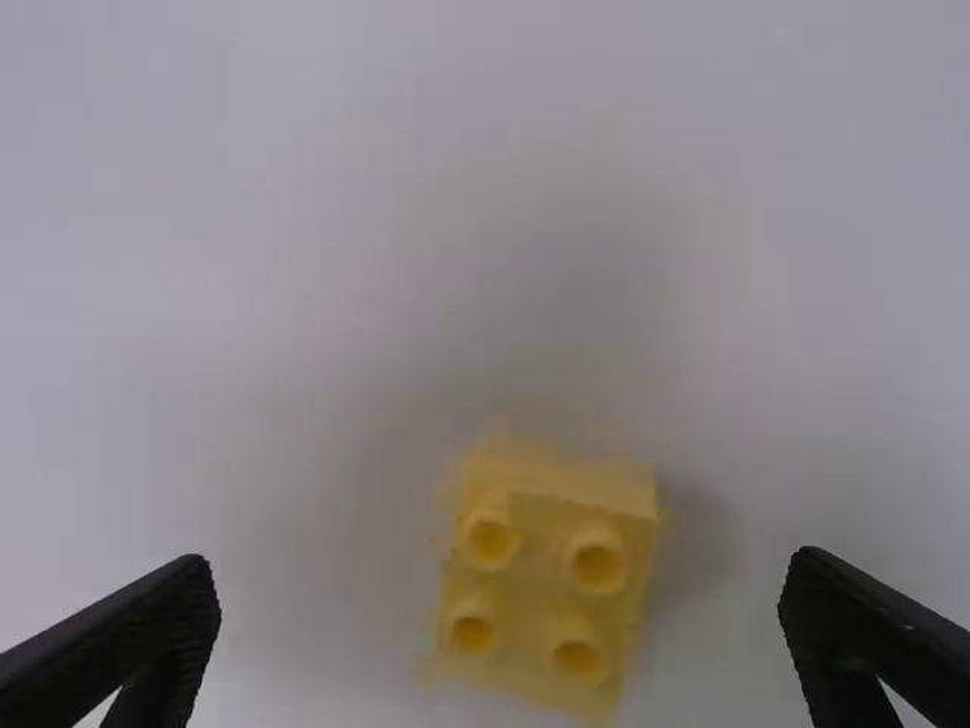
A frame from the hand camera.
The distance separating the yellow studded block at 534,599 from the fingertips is 0.006 meters.
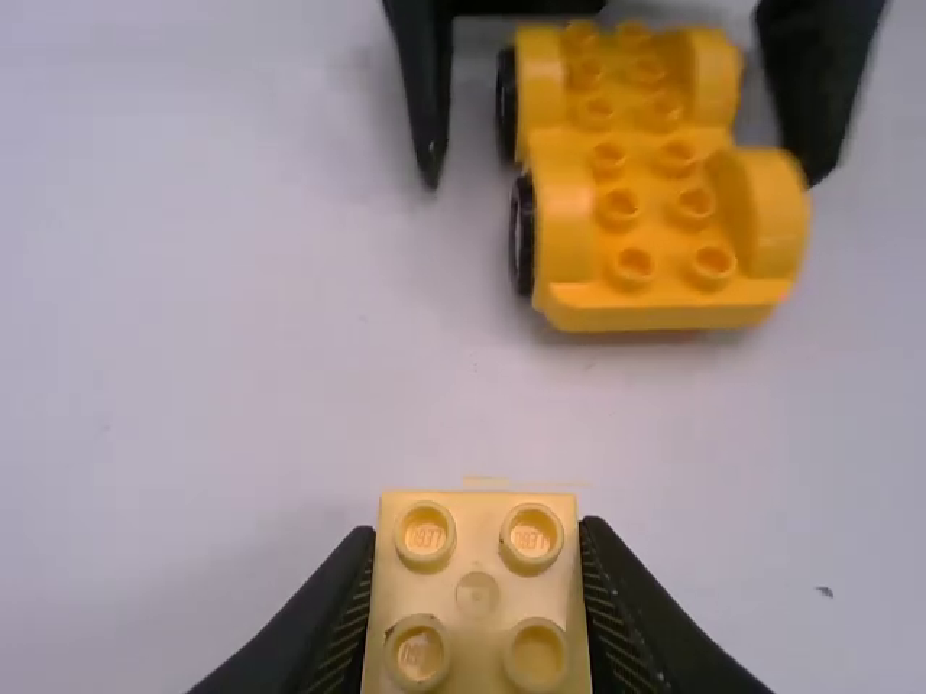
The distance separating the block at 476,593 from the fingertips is 0.013 meters.
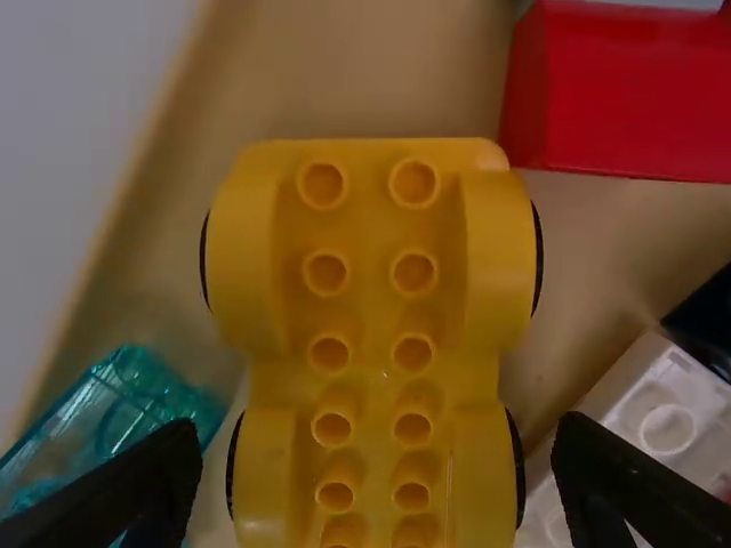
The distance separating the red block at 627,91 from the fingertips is 0.080 meters.
